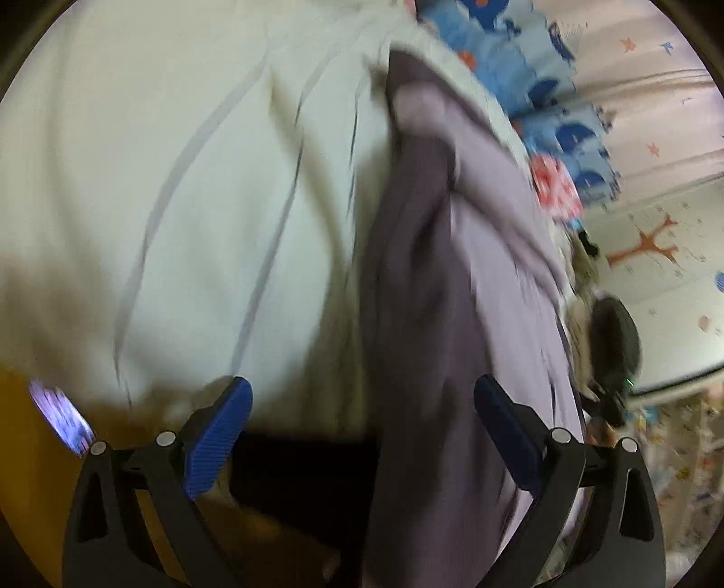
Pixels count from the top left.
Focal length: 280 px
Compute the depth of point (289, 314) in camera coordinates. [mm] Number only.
129
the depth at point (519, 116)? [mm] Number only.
946
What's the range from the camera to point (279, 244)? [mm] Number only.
124
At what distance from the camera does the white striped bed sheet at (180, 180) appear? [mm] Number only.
90
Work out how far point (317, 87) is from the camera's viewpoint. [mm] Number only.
182
